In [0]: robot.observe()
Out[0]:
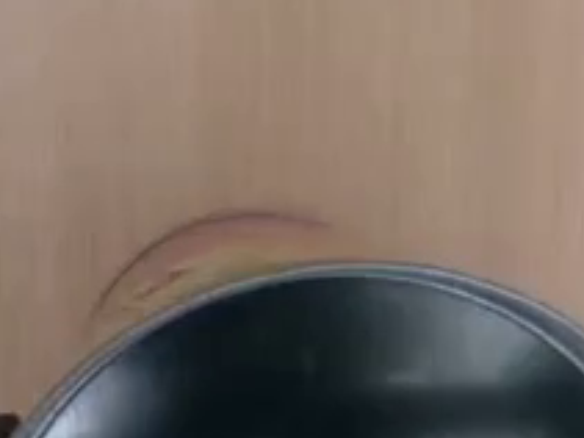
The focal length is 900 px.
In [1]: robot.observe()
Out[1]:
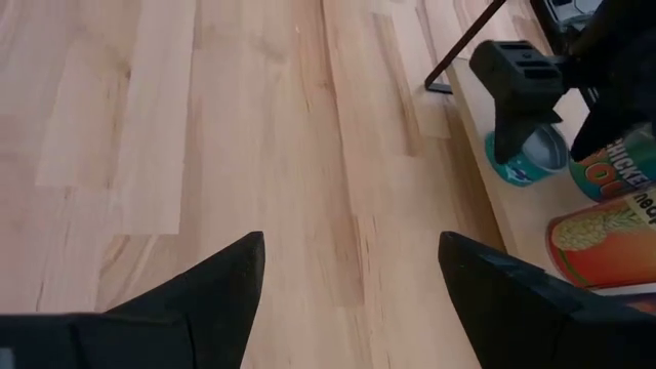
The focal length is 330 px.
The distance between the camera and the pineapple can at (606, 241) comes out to 0.248 meters.
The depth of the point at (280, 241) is 0.264 meters.
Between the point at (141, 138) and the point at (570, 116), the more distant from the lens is the point at (570, 116).
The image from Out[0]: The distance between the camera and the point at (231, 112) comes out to 0.173 meters.
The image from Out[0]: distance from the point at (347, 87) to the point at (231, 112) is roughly 0.023 meters
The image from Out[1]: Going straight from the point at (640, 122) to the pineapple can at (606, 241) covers 0.094 meters.
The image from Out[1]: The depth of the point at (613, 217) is 0.247 meters.
